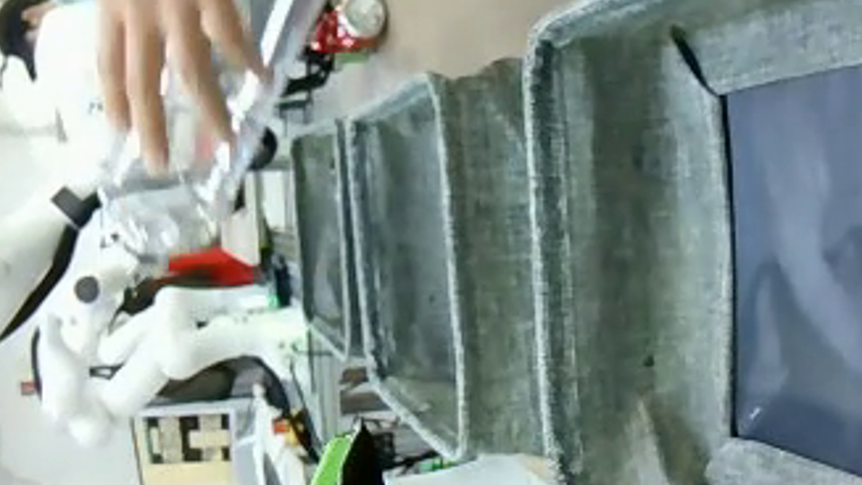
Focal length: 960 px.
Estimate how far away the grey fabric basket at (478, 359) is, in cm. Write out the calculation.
True size ≈ 21.8 cm
Edge pixels: (431, 77), (455, 461)
Apparent size = √((455 − 431)² + (461 − 77)²) = 385 px
Depth = focal length × true size / apparent size = 960 × 21.8 / 385 = 54.4 cm
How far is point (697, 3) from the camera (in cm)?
35.7
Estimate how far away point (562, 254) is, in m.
0.419
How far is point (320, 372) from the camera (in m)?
2.380
